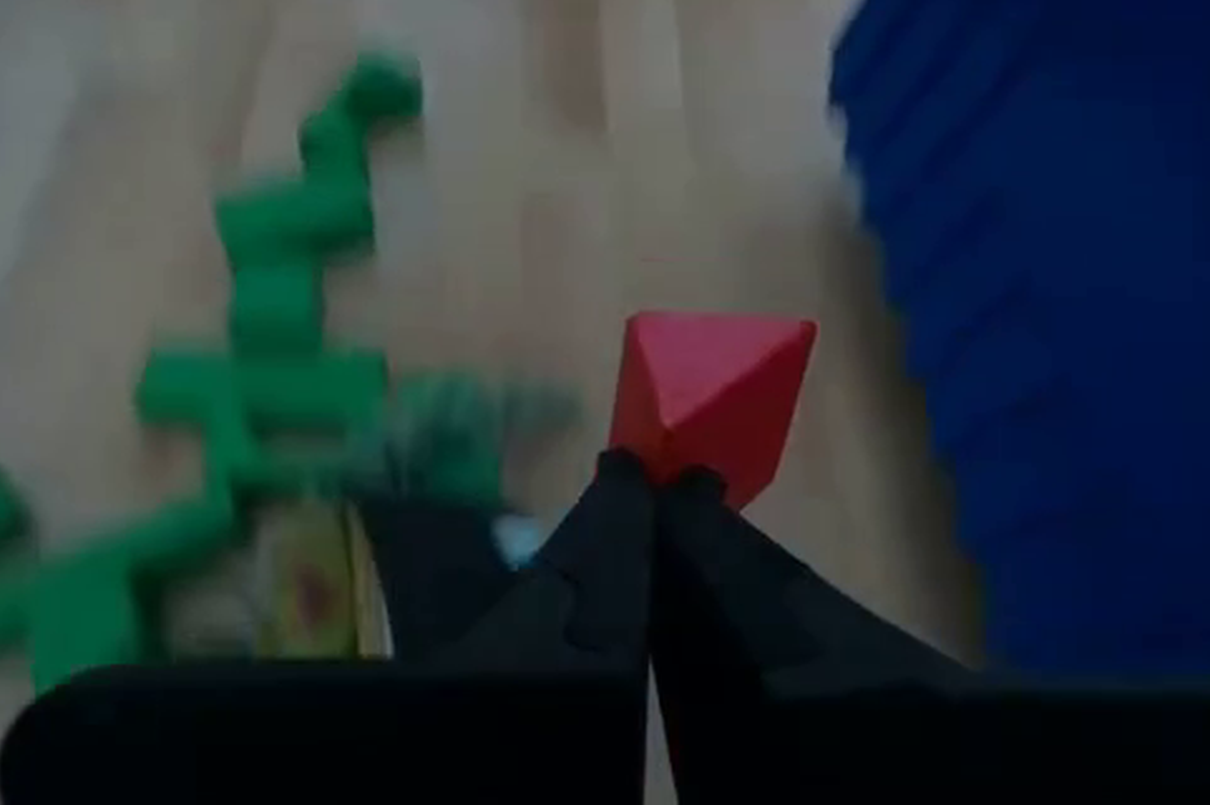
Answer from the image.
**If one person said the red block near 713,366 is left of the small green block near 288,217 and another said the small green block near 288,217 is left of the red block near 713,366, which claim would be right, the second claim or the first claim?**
The second claim.

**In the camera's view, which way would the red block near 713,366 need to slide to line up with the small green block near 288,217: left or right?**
Left.

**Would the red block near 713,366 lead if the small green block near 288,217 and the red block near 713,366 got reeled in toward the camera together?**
Yes.

